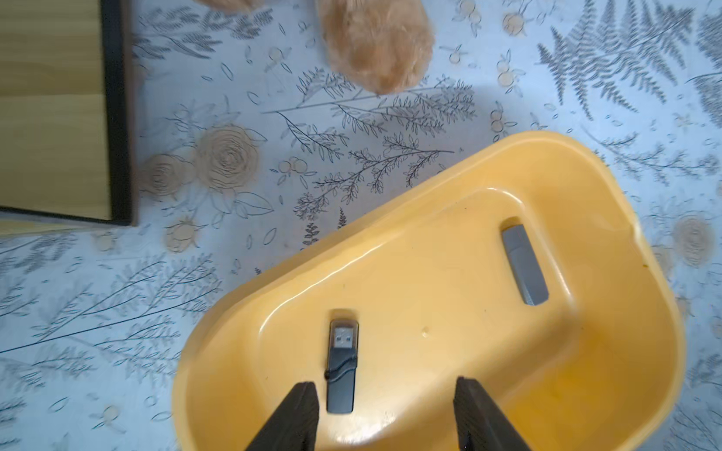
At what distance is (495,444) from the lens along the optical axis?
64mm

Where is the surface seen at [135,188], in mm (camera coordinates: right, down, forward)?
(-141, -22, 195)

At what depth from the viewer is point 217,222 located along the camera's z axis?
19.8 centimetres

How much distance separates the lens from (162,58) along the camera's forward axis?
0.660 feet

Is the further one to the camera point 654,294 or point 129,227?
point 129,227

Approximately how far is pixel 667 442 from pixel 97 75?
46.0cm

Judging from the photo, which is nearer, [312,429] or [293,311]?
[312,429]

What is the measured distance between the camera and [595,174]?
15.1cm

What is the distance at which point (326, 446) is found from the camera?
0.626ft

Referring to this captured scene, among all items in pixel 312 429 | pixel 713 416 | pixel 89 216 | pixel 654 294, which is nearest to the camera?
pixel 312 429

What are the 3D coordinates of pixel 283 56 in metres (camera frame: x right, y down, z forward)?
(-0.053, -0.109, 0.207)

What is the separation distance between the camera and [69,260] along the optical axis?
0.19m

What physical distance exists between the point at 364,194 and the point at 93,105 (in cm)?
17.0

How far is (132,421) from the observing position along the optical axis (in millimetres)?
188

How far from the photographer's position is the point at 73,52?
7.41 inches

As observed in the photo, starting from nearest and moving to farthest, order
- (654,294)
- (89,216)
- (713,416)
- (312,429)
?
1. (312,429)
2. (654,294)
3. (89,216)
4. (713,416)

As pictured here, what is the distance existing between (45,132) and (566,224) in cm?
32.7

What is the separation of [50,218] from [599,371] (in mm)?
356

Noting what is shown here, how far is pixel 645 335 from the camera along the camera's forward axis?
0.570 ft

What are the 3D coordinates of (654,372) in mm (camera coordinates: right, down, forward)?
(179, 84, 168)

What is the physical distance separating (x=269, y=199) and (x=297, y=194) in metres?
0.02

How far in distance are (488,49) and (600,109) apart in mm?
101
